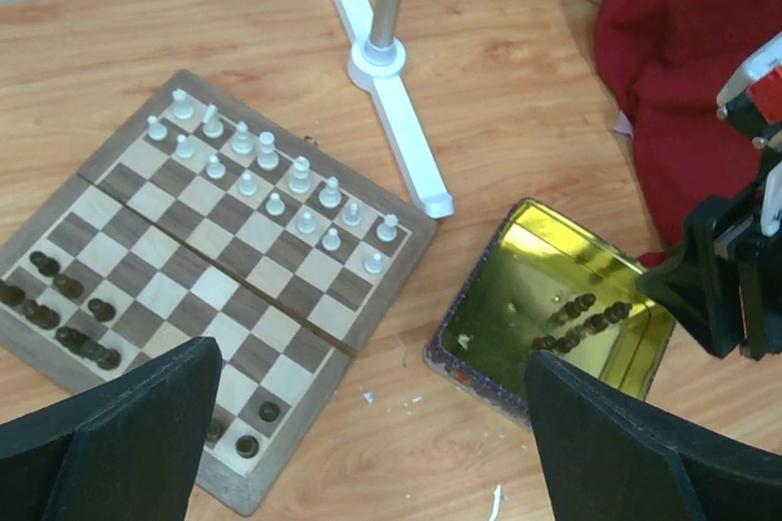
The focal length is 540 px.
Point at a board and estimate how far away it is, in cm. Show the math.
Position in the image: (172, 247)
Edges: (69, 178), (346, 373)
Size in the image = sqrt((346 - 69)^2 + (373 - 178)^2) = 339 px
Actual size: about 28.9 cm
Depth = focal length * actual size / size in the image = 540 * 28.9 / 339 = 46.0 cm
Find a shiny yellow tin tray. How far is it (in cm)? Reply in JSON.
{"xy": [549, 269], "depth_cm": 51.8}
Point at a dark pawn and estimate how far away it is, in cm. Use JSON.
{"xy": [47, 264], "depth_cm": 42.3}
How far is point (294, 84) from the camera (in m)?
0.554
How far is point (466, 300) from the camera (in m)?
0.496
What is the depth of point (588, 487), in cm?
10.5
